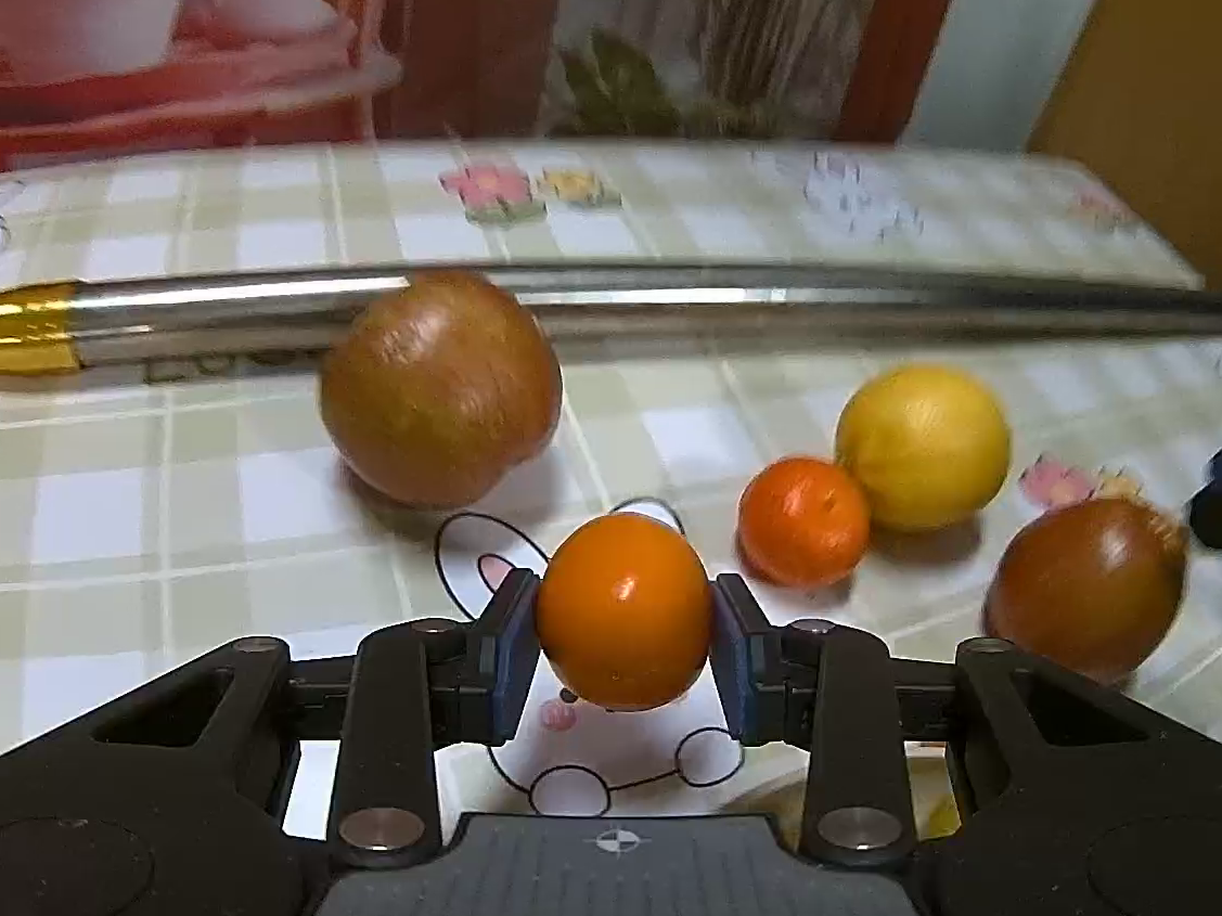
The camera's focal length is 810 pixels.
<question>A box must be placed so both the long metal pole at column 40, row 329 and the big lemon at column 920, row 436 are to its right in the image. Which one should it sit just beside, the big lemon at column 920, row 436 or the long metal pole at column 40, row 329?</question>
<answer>The long metal pole</answer>
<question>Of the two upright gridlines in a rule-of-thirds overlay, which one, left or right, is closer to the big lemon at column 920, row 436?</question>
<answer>Right</answer>
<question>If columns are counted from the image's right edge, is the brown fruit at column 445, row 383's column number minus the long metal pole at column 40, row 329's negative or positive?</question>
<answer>Negative</answer>
